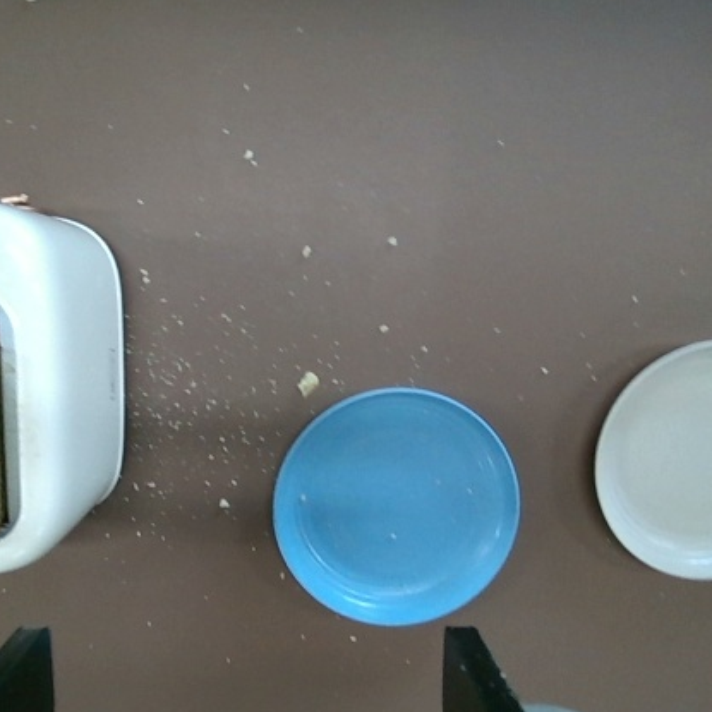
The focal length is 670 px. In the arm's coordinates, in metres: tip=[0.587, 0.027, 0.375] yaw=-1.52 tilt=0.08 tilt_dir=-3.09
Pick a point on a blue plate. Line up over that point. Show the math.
Blue plate: at (398, 486)
Going straight down, the gripper lands at: (279, 388)
Offset right in the image ≈ 0.097 m
Offset up in the image ≈ -0.082 m
Image right, in the arm's axes = (cos(yaw), sin(yaw)) = (cos(-1.52), sin(-1.52)) = (0.051, -0.999)
Image up, in the arm's axes = (-sin(yaw), cos(yaw)) = (0.999, 0.051)
Move = offset right × image right + offset up × image up = 0.097 × (0.051, -0.999) + (-0.082) × (0.999, 0.051) = (-0.077, -0.101) m
New position = tip + move = (0.587, 0.027) + (-0.077, -0.101) = (0.510, -0.074) m
Distance to move = √((-0.077)² + (-0.101)²) = 0.127 m
Already lined up (within 0.02 m)? 0.127 ≥ 0.02, so no
